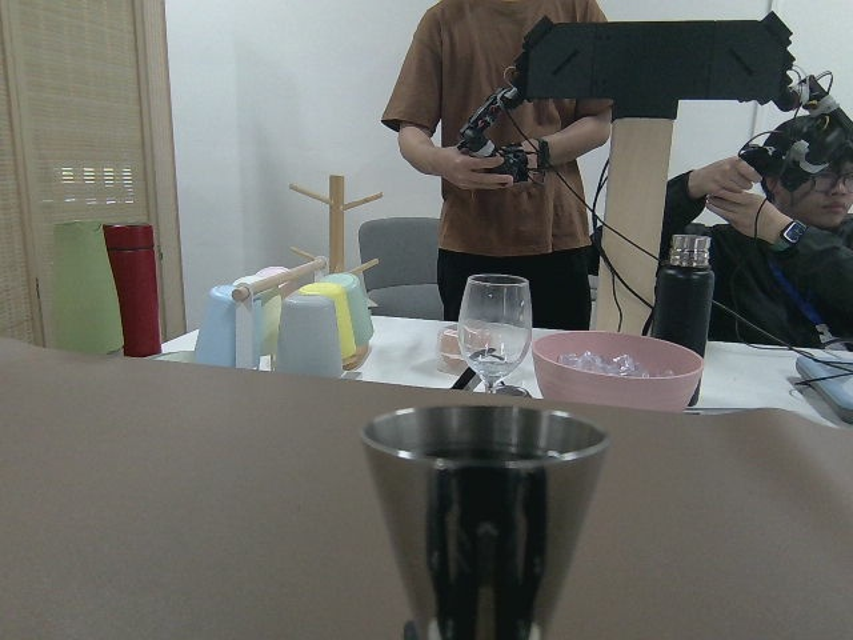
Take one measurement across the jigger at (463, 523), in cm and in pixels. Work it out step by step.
Actual size ≈ 5.0 cm
Edges: (385, 523), (581, 523)
Size in the image = 581 - 385 = 196 px
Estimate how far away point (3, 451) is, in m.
0.432
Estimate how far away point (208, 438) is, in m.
0.463
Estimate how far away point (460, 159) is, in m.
1.342
